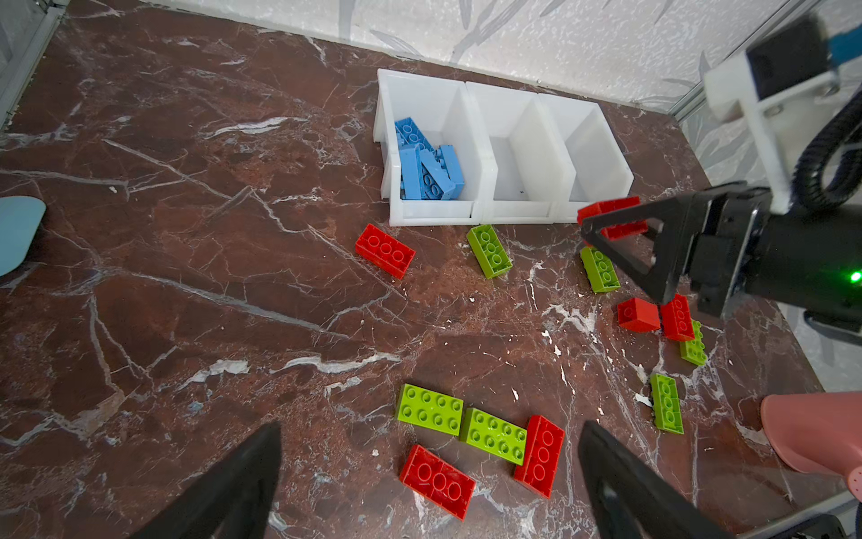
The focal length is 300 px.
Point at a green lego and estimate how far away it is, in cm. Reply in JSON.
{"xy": [429, 408], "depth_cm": 29.8}
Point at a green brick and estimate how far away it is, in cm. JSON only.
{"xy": [492, 435], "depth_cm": 30.7}
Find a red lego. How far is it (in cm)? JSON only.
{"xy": [429, 476], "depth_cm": 27.3}
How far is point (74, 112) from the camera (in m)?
0.33
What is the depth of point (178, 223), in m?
0.32
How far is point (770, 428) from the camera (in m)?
0.43
